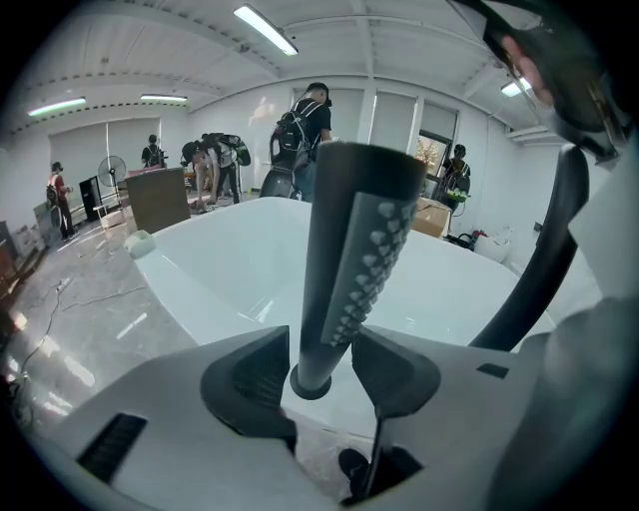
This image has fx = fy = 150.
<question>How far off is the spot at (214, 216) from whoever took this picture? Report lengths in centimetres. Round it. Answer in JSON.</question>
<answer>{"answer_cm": 54}</answer>
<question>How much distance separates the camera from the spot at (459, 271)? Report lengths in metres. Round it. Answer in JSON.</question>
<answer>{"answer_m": 0.65}</answer>
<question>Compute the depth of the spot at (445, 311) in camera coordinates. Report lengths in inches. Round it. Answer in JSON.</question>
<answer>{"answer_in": 29}</answer>
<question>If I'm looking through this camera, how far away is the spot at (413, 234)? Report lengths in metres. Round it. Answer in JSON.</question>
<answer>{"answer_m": 0.71}</answer>
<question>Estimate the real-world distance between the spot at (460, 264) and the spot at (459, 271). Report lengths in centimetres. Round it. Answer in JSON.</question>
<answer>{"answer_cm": 4}</answer>
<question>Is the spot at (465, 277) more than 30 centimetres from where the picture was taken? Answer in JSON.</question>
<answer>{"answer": true}</answer>
